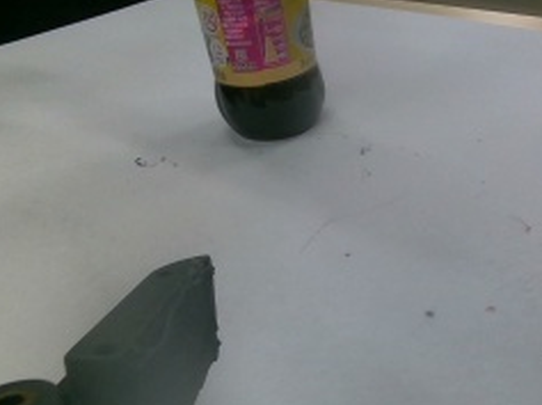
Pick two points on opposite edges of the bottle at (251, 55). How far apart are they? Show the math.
Actual span ≈ 5.6 cm
Edges: (211, 63), (312, 45)
Span in the image = √((312 - 211)² + (63 - 45)²) = 103 px
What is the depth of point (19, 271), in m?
0.220
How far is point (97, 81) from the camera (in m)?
0.403
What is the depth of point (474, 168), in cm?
25.1
